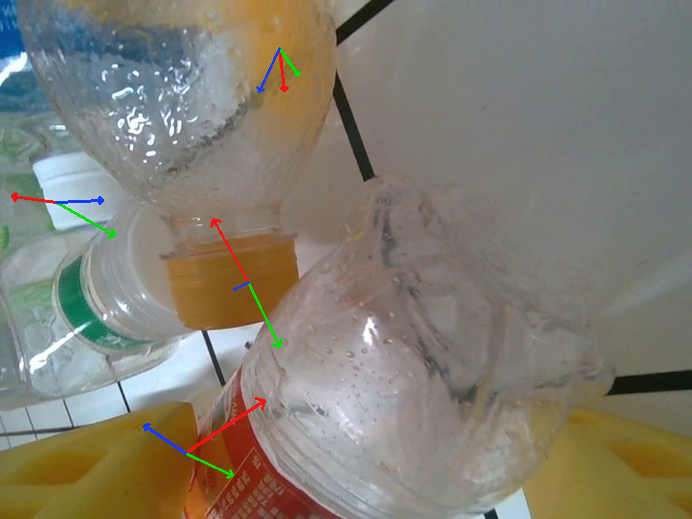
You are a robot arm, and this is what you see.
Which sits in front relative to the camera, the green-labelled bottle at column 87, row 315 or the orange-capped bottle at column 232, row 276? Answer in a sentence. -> Of the two, the green-labelled bottle at column 87, row 315 and the orange-capped bottle at column 232, row 276, the one nearest the camera is the orange-capped bottle.
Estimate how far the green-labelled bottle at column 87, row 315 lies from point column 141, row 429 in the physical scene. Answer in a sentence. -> distance from point column 141, row 429 to the green-labelled bottle at column 87, row 315 is roughly 63mm
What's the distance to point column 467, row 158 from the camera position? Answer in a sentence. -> The distance between the lens and point column 467, row 158 is 98mm.
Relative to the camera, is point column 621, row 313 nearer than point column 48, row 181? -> Yes
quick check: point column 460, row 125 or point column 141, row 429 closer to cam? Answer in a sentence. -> Of the two, point column 460, row 125 and point column 141, row 429, the one nearest the camera is point column 141, row 429.
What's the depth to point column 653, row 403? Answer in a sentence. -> Relative to the camera, point column 653, row 403 sits at a depth of 86mm.
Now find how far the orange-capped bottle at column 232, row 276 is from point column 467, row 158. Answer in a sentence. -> The vector from point column 467, row 158 to the orange-capped bottle at column 232, row 276 has a length of 58mm.
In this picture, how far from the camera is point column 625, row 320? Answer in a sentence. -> The distance between the lens and point column 625, row 320 is 86mm.
